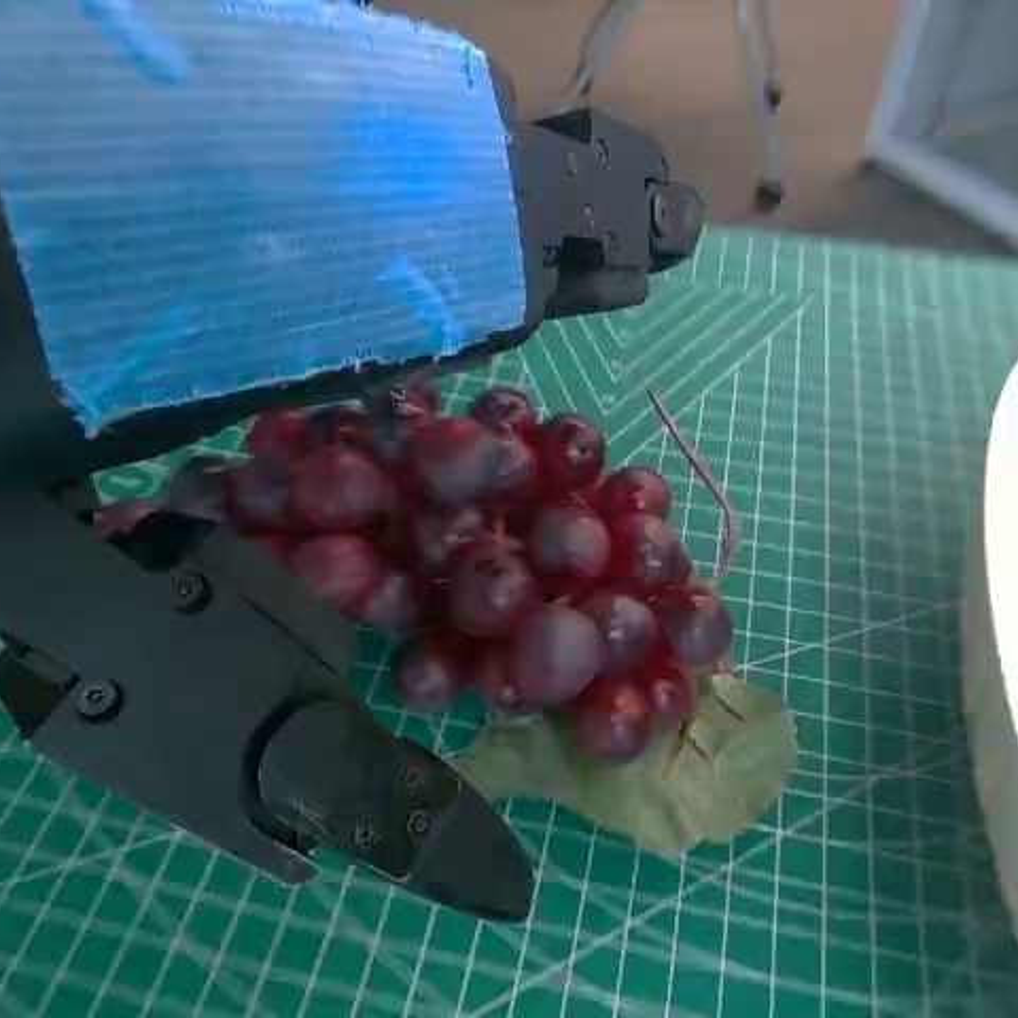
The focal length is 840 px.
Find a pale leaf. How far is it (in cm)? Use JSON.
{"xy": [660, 766], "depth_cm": 15.8}
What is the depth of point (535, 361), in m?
0.276
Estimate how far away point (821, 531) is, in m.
0.230
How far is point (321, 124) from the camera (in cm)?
6.3
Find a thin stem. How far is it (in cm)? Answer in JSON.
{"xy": [696, 474], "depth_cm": 24.3}
